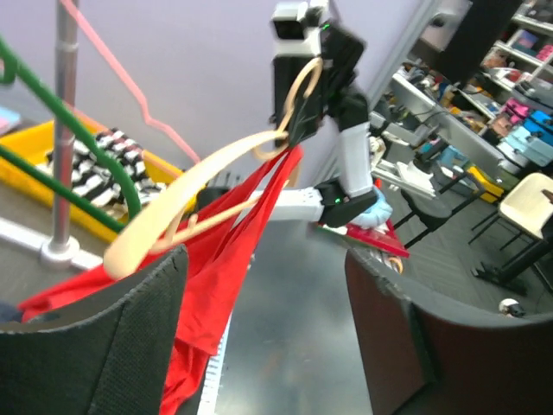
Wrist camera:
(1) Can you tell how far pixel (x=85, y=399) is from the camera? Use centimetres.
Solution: Approximately 6.7 centimetres.
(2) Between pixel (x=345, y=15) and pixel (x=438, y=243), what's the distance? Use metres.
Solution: I get 2.693 metres.
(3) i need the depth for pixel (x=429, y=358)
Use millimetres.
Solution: Its depth is about 74 millimetres.
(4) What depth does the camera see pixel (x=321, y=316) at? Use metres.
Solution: Approximately 0.739 metres.
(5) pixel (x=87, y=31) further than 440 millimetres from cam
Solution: yep
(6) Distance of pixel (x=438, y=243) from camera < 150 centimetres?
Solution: nope
